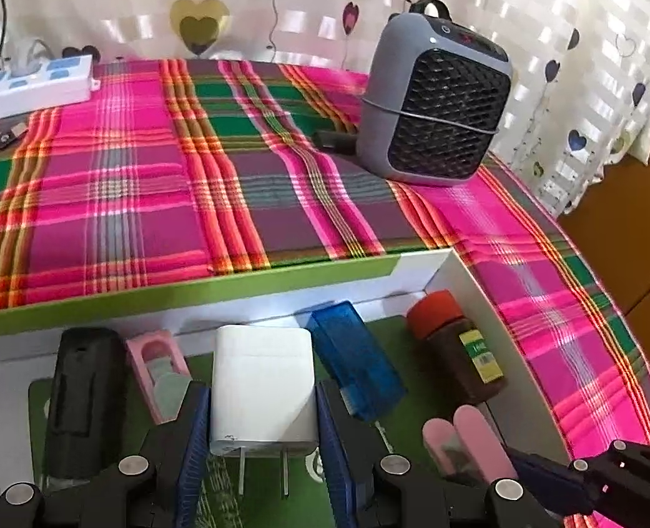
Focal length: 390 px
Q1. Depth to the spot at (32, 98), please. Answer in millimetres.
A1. It's about 242mm away.

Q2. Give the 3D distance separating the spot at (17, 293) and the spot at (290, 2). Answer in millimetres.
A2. approx 418mm

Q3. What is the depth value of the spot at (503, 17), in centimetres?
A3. Depth: 46.8cm.

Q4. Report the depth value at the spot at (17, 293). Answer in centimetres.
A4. I'd estimate 14.1cm.

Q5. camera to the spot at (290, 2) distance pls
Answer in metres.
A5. Roughly 0.379m from the viewpoint.

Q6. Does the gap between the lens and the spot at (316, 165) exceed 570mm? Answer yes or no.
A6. no

